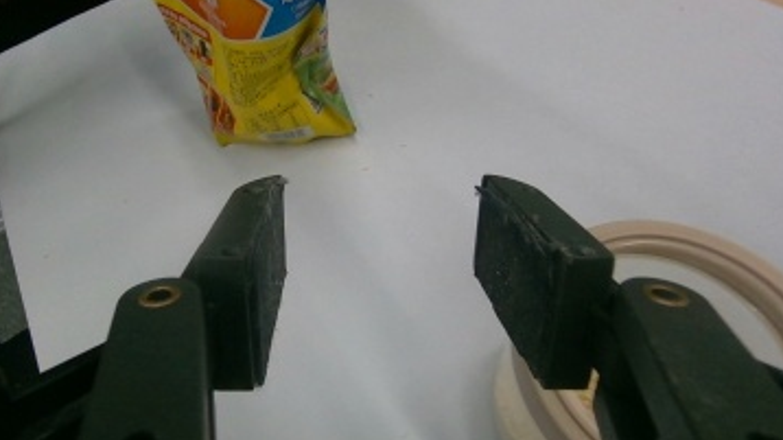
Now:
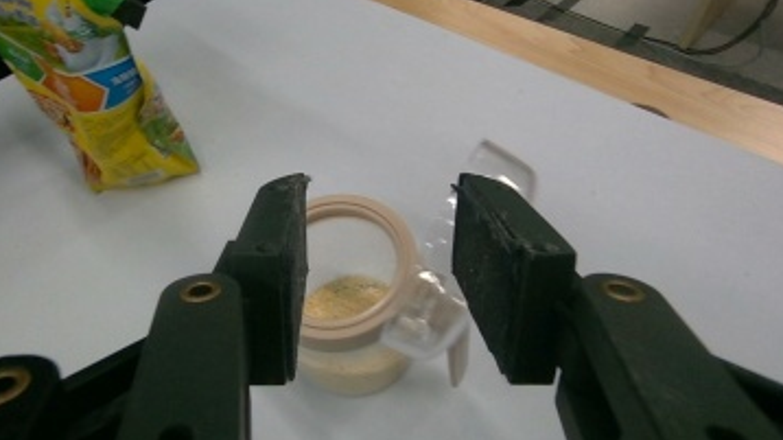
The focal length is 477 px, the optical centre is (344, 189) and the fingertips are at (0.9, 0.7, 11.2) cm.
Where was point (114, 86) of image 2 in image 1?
[281, 5]
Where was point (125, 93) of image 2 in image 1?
[294, 16]
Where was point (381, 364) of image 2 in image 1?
out of view
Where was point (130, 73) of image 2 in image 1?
out of view
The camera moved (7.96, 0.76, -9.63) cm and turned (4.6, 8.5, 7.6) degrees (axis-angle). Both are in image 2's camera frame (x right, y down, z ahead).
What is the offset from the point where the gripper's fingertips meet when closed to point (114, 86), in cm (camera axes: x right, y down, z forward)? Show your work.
Match in image 1: (281, 5)
Lens distortion: small
Corrected for the turn = (281, 5) rotated by (-4.6, -8.5, -7.6) degrees = (188, 57)
Parallax in x = 188 − 114 = 74 px
Pixels from centre = 188 − 344 = -156 px
Depth = (focal length × move right − pixels from centre × move ahead) ÷ parallax = (477 × 7.96 − (-156) × (-9.63)) ÷ 74 = (3796.92 − 1502.28) ÷ 74 = 2294.64 ÷ 74 = 31.0 cm
Right of the camera = (x − centre x) × depth ÷ focal length = (114 − 344) × 31.0 ÷ 477 = -14.9 cm
Down from the camera = (y − centre y) × depth ÷ focal length = (86 − 189) × 31.0 ÷ 477 = -6.7 cm
From the fingertips = (right, down, depth) − fingertips = (-14.9, -6.7, 31.0) − (0.9, 0.7, 11.2) = (-15.8, -7.4, 19.8) cm
Between the fingers? no
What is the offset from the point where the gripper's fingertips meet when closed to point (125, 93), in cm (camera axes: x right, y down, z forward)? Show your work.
Match in image 1: (294, 16)
Lens distortion: small
Corrected for the turn = (294, 16) rotated by (-4.6, -8.5, -7.6) degrees = (203, 66)
Parallax in x = 203 − 125 = 78 px
Pixels from centre = 203 − 344 = -141 px
Depth = (focal length × move right − pixels from centre × move ahead) ÷ parallax = (477 × 7.96 − (-141) × (-9.63)) ÷ 78 = (3796.92 − 1357.83) ÷ 78 = 2439.09 ÷ 78 = 31.3 cm
Right of the camera ≈ -14.5 cm
Down from the camera ≈ -6.4 cm
From the fingertips = (right, down, depth) − fingertips = (-14.5, -6.4, 31.3) − (0.9, 0.7, 11.2) = (-15.4, -7.1, 20.1) cm
Between the fingers? no
